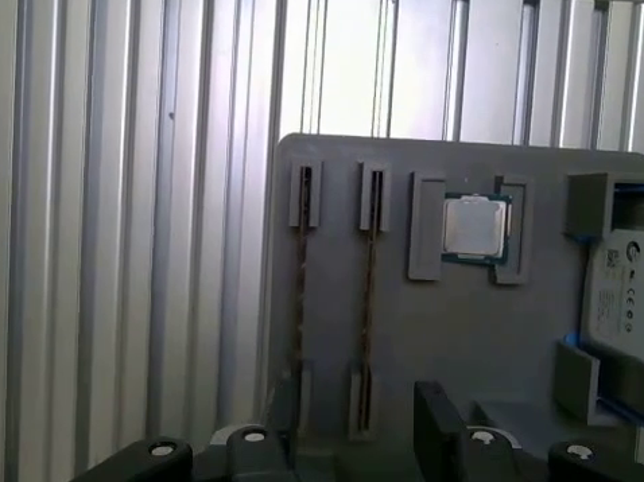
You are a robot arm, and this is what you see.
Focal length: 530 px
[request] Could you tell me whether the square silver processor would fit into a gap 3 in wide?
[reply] Yep
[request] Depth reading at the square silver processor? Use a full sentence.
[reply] The range from the camera to the square silver processor is 11 in.
